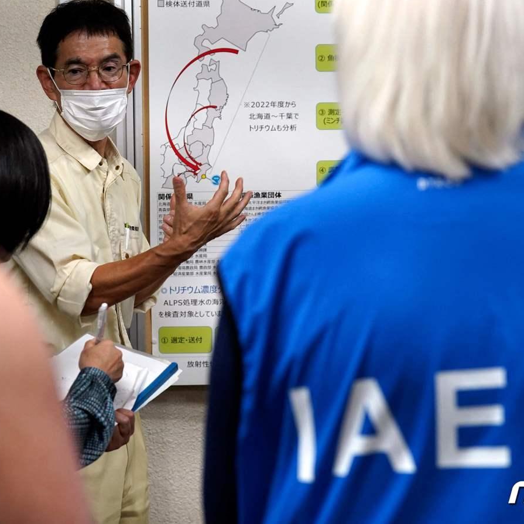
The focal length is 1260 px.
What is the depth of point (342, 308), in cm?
133.1
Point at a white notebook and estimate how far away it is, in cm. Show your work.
Pixel: (133, 376)
Opposite edges: (52, 364), (174, 382)
Size in pixels = sqrt((174 - 52)^2 + (382 - 364)^2) = 123 px
Actual size: about 18.0 cm
Distance from the camera = focal length * actual size / size in pixels = 1260 * 18.0 / 123 = 184.4 cm
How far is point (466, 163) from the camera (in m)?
1.35
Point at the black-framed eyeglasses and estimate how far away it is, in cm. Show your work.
Pixel: (85, 71)
Opposite edges: (51, 75), (130, 68)
Size in pixels = sqrt((130 - 51)^2 + (75 - 68)^2) = 79 px
Actual size: about 14.5 cm
Distance from the camera = focal length * actual size / size in pixels = 1260 * 14.5 / 79 = 231.3 cm
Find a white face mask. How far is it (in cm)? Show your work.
Pixel: (93, 110)
Opposite edges: (59, 109), (124, 112)
Size in pixels = sqrt((124 - 59)^2 + (112 - 109)^2) = 65 px
Actual size: about 11.8 cm
Distance from the camera = focal length * actual size / size in pixels = 1260 * 11.8 / 65 = 228.7 cm
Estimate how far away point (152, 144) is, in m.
2.50
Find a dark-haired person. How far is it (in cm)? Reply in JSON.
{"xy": [7, 229], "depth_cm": 162.2}
